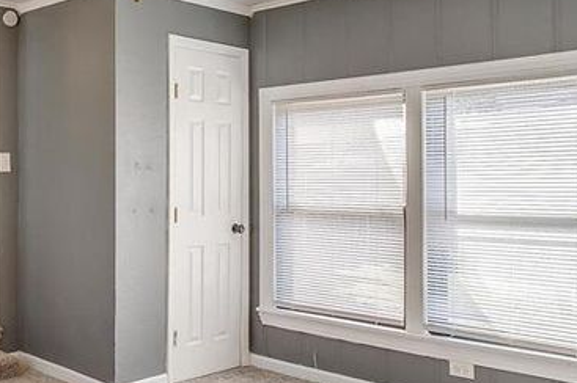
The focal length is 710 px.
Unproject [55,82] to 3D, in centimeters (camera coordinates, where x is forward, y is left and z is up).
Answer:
(412, 142, 67)

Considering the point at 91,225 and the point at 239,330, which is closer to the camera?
the point at 91,225

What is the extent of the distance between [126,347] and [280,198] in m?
1.39

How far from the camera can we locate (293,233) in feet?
15.1

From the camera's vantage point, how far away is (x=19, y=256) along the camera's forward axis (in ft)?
14.3

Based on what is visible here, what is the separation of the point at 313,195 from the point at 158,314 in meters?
1.21

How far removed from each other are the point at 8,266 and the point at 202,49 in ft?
6.12

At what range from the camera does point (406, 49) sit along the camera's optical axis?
4.14 metres

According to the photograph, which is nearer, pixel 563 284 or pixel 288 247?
pixel 563 284

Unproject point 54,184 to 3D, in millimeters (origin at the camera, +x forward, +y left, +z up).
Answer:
(4155, 1433, 41)

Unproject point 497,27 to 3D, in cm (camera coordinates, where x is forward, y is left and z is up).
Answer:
(385, -99, 82)

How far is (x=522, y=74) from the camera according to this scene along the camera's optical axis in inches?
148

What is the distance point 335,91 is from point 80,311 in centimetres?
200

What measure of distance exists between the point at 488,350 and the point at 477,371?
5.6 inches

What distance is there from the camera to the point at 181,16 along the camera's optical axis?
425 cm

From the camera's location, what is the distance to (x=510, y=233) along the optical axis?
3.83 meters

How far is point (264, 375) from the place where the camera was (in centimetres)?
455

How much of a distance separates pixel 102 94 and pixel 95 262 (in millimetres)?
968

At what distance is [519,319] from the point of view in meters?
3.82

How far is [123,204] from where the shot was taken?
12.8ft

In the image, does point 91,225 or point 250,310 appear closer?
point 91,225
